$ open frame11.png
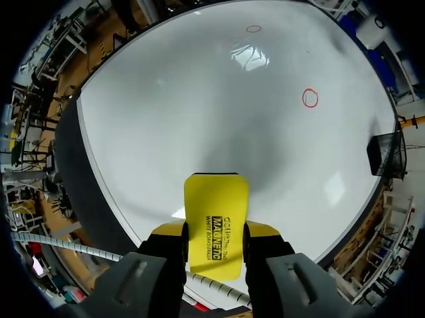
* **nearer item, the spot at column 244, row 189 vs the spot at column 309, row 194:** the spot at column 244, row 189
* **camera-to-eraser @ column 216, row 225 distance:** 0.09 metres
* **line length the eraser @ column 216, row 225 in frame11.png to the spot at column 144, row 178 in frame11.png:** 0.13 metres
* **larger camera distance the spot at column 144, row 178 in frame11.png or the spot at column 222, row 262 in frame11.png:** the spot at column 144, row 178 in frame11.png
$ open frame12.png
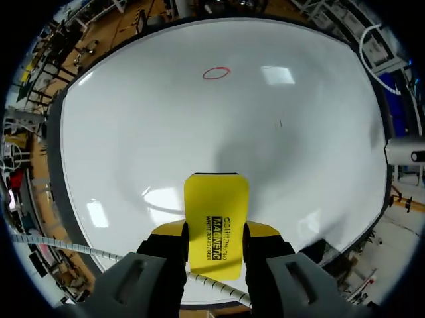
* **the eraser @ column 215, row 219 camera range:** 0.09 metres
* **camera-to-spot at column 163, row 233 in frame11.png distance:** 0.08 metres
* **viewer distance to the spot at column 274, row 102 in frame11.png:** 0.17 metres
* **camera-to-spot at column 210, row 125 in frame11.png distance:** 0.17 metres
